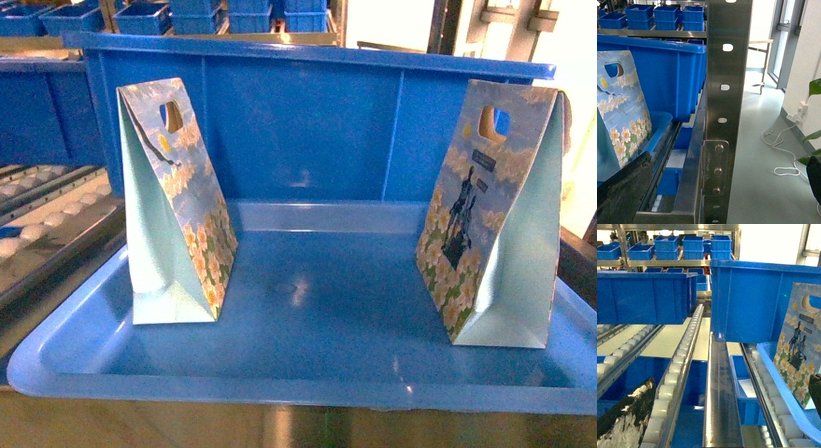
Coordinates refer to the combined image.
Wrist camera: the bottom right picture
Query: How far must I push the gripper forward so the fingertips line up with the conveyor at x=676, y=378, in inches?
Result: 7.1 in
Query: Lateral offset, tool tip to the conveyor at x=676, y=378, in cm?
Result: Left by 8.1 cm
